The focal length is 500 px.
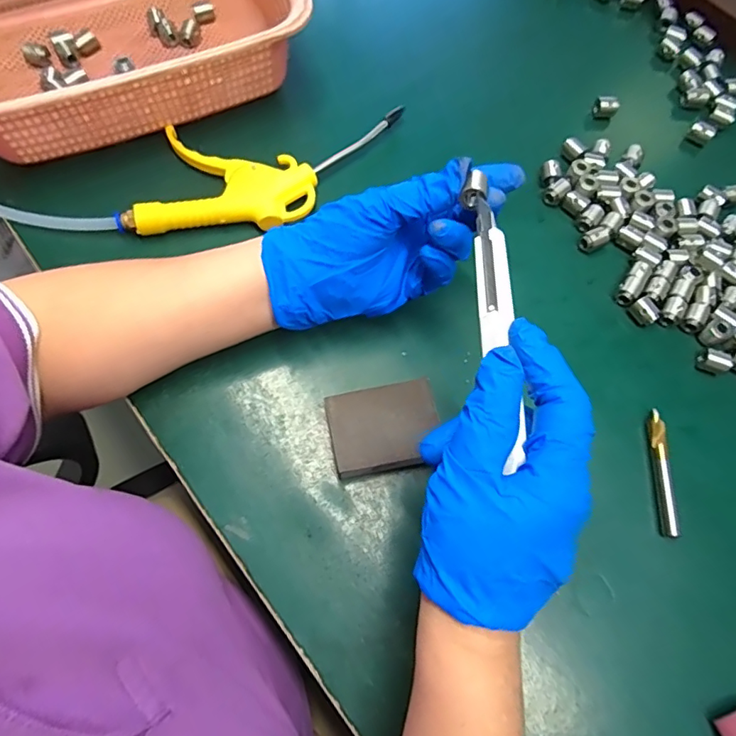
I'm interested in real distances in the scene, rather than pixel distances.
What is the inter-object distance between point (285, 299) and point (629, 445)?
0.25 metres

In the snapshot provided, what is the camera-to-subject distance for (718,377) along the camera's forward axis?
1.174 ft

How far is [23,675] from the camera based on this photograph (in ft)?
0.60

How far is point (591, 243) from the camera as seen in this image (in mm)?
385

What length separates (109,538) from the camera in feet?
0.80

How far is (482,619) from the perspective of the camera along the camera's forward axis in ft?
0.69

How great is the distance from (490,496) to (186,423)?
0.21 m

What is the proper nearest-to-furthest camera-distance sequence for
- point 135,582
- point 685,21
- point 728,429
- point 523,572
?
point 523,572 → point 135,582 → point 728,429 → point 685,21

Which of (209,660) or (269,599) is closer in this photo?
(209,660)

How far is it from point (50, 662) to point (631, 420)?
1.133ft

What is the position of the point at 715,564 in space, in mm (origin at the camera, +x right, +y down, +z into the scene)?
(214, 121, 310)

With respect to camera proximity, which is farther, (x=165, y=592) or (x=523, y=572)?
(x=165, y=592)

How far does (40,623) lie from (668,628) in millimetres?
325

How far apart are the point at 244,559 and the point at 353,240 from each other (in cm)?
20.0

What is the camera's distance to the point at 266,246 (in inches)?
11.92

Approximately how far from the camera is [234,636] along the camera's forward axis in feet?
0.89

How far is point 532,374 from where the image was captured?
220 millimetres

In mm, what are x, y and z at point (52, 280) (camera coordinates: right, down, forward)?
(-189, -52, 302)

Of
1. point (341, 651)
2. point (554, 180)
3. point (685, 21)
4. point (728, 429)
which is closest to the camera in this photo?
point (341, 651)

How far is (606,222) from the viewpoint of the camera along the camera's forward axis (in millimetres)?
392

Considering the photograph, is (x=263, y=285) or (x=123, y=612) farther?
(x=263, y=285)

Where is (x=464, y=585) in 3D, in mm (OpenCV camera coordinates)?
(40, 90, 209)

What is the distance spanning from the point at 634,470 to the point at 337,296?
0.22 m
